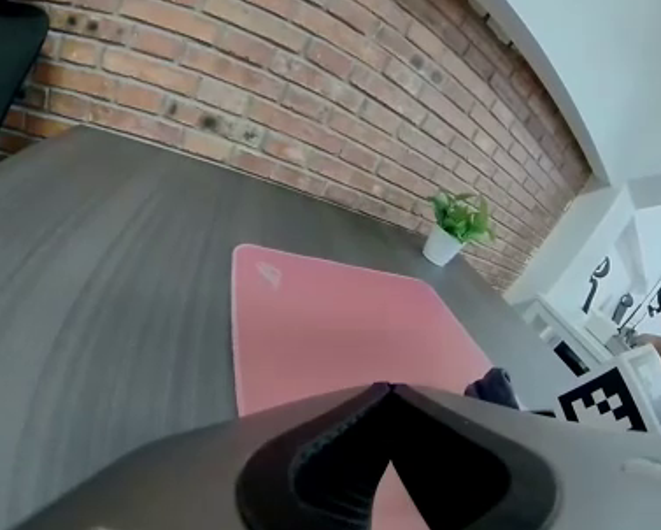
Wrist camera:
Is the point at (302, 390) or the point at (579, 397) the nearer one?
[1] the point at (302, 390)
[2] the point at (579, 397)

2

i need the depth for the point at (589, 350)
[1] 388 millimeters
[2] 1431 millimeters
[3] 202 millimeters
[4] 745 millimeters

4

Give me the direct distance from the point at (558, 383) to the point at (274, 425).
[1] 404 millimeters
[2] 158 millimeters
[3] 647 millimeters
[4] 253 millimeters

3

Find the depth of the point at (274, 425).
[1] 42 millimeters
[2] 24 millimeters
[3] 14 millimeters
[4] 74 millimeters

4

